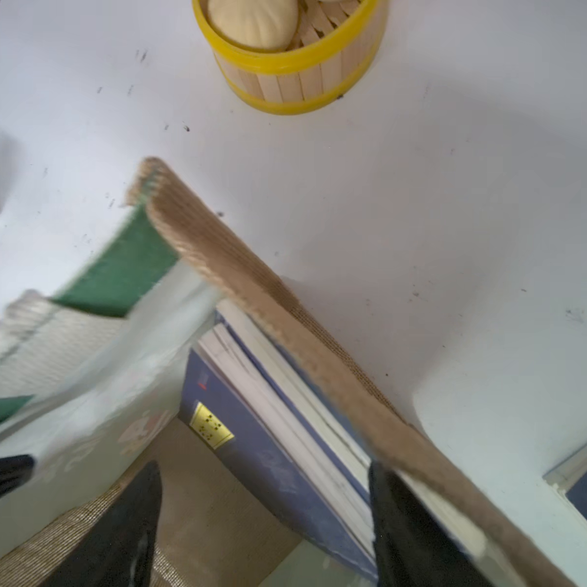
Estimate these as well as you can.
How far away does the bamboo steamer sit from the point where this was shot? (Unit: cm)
27.5 centimeters
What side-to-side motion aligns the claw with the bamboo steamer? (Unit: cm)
1.7 centimeters right
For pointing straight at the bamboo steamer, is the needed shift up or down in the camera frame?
up
